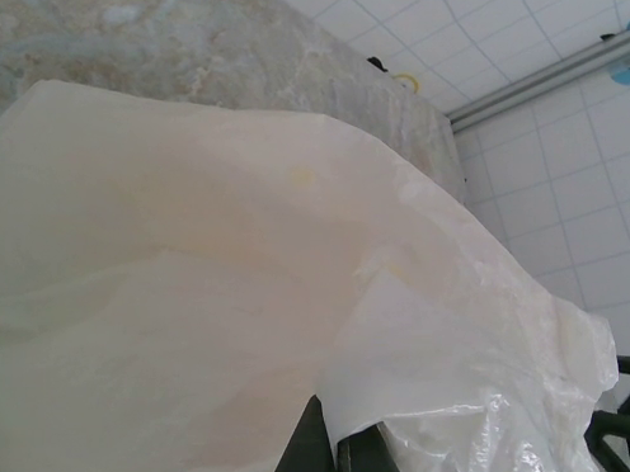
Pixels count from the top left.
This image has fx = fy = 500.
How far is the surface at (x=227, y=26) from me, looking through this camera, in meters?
It's about 0.448 meters away.

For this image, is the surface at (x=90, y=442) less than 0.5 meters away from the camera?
yes

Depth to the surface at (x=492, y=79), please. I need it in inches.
Approximately 31.3 inches.

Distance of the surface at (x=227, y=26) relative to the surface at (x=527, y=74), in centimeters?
approx 55.1 centimeters

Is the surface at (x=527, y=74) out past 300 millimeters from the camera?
yes

